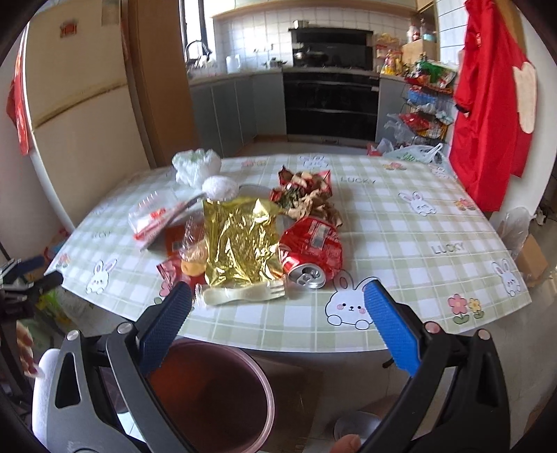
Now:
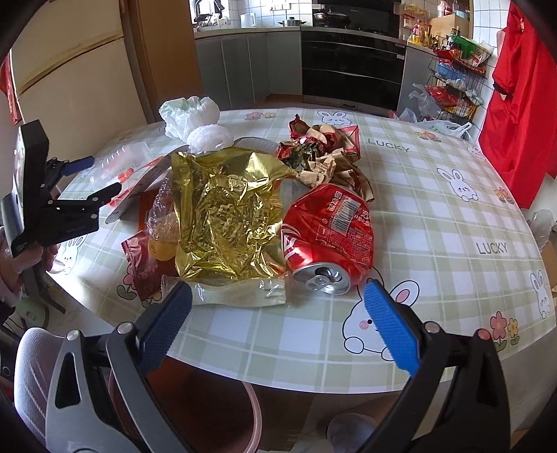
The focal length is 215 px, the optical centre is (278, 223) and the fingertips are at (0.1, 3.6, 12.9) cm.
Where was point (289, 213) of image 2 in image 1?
[283, 237]
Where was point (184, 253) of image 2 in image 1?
[212, 269]
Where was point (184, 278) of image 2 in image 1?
[212, 285]
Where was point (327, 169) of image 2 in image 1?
[307, 206]
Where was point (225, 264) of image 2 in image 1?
[242, 274]
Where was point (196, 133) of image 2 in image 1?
[211, 184]
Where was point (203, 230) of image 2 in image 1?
[225, 252]
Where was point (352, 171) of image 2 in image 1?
[324, 206]
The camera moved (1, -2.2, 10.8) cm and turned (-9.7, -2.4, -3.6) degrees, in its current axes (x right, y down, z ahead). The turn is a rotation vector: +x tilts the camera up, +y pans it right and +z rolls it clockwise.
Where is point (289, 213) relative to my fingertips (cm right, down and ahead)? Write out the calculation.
Match in image 1: (283, 237)
Lens distortion: small
With the camera's turn undone = (283, 237) rotated by (9.7, 2.4, 3.6) degrees = (292, 201)
Shift in y = 201 − 213 = -12 px
Pixels from centre = 201 − 223 = -22 px
Depth = (focal length × move down − pixels from centre × move ahead) / shift = (215 × (-2.2) − (-22) × 10.8) / (-12) = (-473 − (-237.6)) / (-12) = -235.4 / (-12) = 19.6 cm
Right of the camera = (x − centre x) × depth / focal length = (289 − 278) × 19.6 / 215 = 1.0 cm
Down from the camera = (y − centre y) × depth / focal length = (213 − 223) × 19.6 / 215 = -0.9 cm
Offset = (right, down, depth) − fingertips = (1.0, -0.9, 19.6) − (0.1, 3.6, 12.9) = (0.9, -4.5, 6.7) cm
Between the fingers? no
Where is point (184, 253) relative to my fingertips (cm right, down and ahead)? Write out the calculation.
Match in image 1: (212, 269)
Lens distortion: too large to triangulate
Estimated depth ≈ 20.4 cm
Right of the camera ≈ -9.7 cm
Down from the camera ≈ 3.1 cm
Offset = (right, down, depth) − fingertips = (-9.7, 3.1, 20.4) − (0.1, 3.6, 12.9) = (-9.8, -0.5, 7.5) cm
Between the fingers? no
